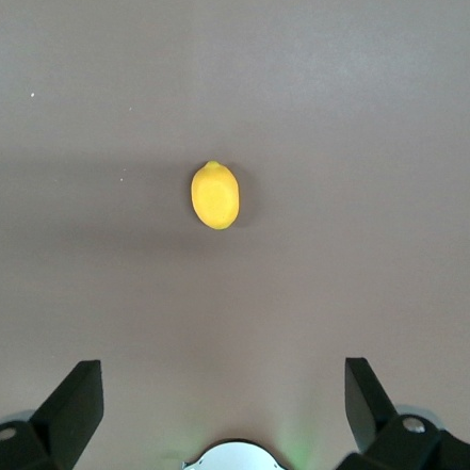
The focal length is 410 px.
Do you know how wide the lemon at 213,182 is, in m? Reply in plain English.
From the image, the width of the lemon at 213,182 is estimated at 0.061 m.
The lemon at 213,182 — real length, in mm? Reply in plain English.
Measured along its longest side, the lemon at 213,182 is about 87 mm.
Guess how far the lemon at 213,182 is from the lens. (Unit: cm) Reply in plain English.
The lemon at 213,182 is at a depth of 52.4 cm.
